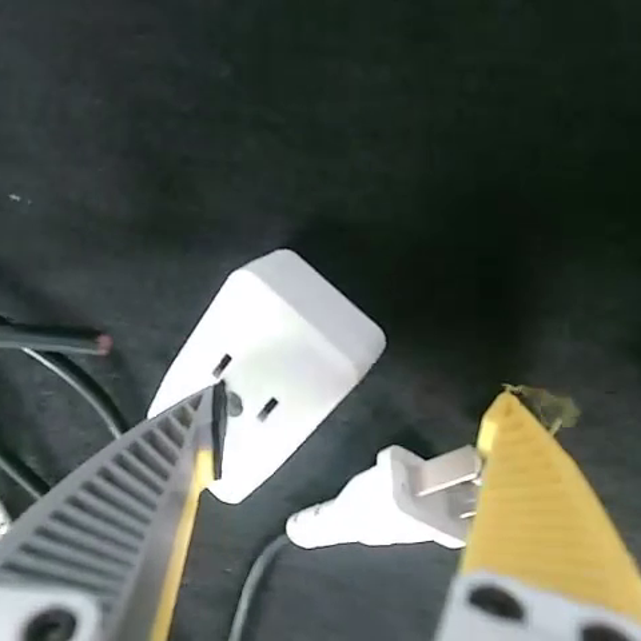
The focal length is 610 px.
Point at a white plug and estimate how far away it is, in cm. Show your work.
Pixel: (410, 500)
Edges: (383, 450), (383, 544)
Size in pixels = 544 - 450 = 94 px
Actual size ≈ 1.9 cm
Depth = focal length · actual size / size in pixels = 610 · 1.9 / 94 = 12.3 cm
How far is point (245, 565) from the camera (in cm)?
15.5
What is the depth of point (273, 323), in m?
0.111
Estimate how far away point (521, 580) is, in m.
0.077
